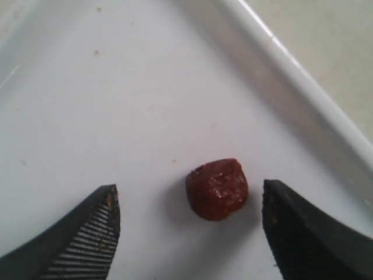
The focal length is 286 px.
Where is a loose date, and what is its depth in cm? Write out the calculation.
Location: (217, 189)
Edges: (188, 201), (246, 179)
Size in pixels = sqrt((246 - 188)**2 + (201 - 179)**2) = 62 px
Real size ~ 2.6 cm
Distance from the camera = focal length * real size / size in pixels = 286 * 2.6 / 62 = 12.0 cm
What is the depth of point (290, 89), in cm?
12.1
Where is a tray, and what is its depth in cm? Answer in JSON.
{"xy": [280, 58], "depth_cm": 11.6}
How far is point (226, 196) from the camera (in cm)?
11.3
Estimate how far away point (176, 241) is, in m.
0.14
